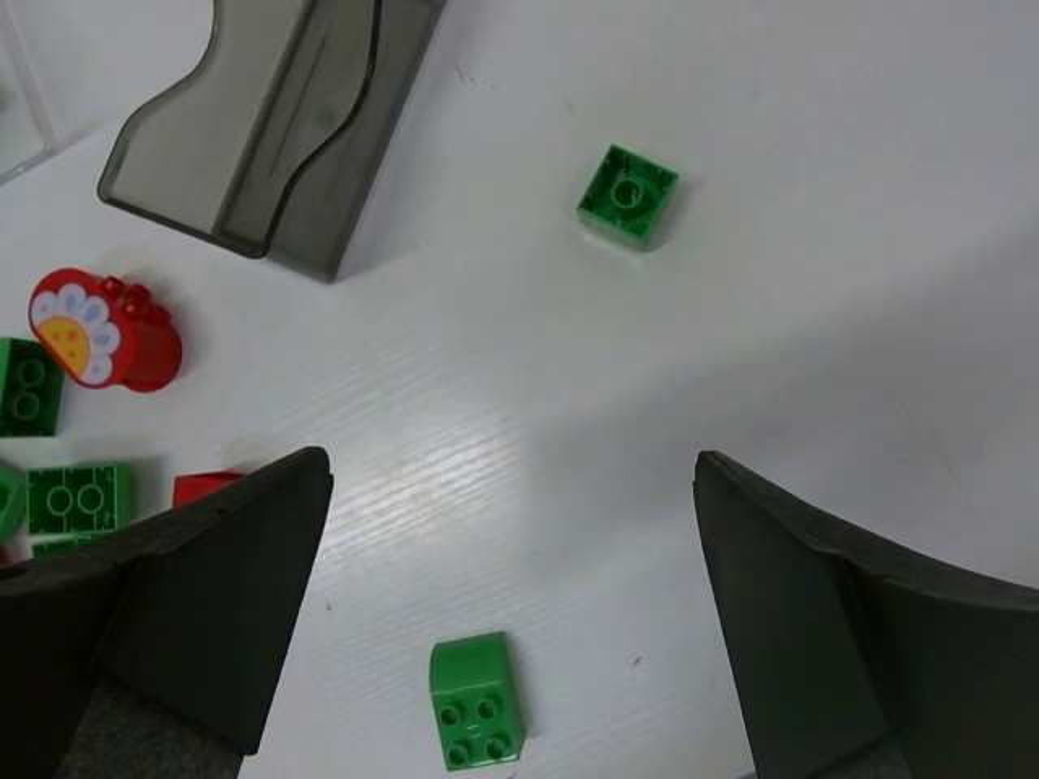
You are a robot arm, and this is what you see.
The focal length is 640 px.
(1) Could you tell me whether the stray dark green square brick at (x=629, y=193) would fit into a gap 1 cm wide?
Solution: nope
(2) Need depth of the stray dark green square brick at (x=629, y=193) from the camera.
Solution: about 27.3 cm
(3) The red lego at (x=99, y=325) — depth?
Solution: about 28.4 cm
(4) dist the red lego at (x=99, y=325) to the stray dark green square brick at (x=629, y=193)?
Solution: about 24.3 cm
